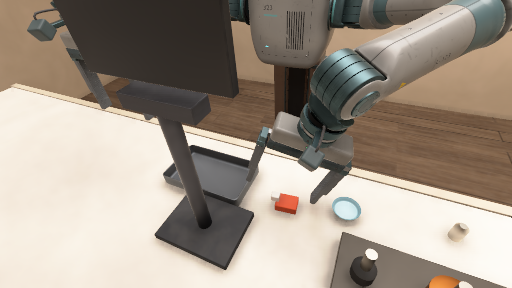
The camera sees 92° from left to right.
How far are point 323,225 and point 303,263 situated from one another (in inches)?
3.47

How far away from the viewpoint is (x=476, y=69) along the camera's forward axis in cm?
209.2

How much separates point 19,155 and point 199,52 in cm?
80.0

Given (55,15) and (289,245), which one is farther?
(55,15)

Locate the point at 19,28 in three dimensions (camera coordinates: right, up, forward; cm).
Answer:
(-223.6, 109.2, 236.5)

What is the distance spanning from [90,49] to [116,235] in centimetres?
37.0

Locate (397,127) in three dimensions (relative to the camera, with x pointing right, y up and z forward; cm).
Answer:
(126.2, 14.7, 223.2)

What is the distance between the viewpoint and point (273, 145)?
40.1 cm

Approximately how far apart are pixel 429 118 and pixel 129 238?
2618mm

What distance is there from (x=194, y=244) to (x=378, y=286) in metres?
0.313

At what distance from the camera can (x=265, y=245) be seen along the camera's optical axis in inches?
18.50

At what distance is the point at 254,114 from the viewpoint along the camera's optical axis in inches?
99.54

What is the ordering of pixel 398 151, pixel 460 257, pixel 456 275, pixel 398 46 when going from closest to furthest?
pixel 398 46
pixel 456 275
pixel 460 257
pixel 398 151

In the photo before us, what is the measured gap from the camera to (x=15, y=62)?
2.395 m

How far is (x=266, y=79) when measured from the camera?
3.009m

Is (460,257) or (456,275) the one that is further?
(460,257)

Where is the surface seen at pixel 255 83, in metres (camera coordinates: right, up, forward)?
(-0.006, 0.735, 3.040)

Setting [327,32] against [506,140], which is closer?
[327,32]

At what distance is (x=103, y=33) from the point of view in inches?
10.91

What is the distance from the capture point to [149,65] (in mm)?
278

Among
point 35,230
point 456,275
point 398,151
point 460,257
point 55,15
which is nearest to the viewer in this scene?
point 456,275

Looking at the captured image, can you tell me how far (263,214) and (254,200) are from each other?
0.041 metres

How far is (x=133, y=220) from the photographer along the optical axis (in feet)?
1.738
